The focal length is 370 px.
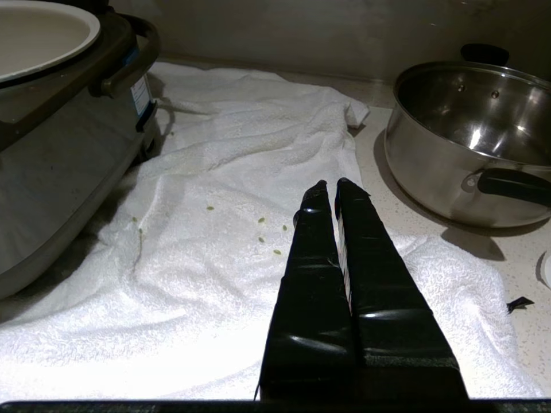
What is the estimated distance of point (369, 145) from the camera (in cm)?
54.8

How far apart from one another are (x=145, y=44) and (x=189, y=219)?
0.660 ft

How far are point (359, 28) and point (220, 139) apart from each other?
0.30 metres

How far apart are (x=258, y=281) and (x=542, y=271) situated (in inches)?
12.62

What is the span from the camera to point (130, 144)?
0.43 m

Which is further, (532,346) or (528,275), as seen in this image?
(528,275)

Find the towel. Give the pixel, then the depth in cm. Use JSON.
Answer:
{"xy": [214, 229], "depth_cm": 41.2}

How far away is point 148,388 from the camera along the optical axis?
11.62 inches

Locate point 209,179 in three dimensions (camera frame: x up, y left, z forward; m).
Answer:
(0.034, 0.081, 0.467)

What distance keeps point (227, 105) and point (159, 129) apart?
0.373 ft

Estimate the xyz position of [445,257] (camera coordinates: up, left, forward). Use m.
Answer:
(-0.043, -0.142, 0.296)

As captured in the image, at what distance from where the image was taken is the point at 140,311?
339mm

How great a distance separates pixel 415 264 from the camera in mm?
293

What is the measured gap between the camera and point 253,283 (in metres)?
0.36

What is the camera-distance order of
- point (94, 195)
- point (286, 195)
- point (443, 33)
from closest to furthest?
point (94, 195) → point (286, 195) → point (443, 33)

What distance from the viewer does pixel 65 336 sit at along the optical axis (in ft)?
1.05

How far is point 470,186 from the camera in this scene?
38.2 cm

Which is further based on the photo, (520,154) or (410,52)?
(410,52)
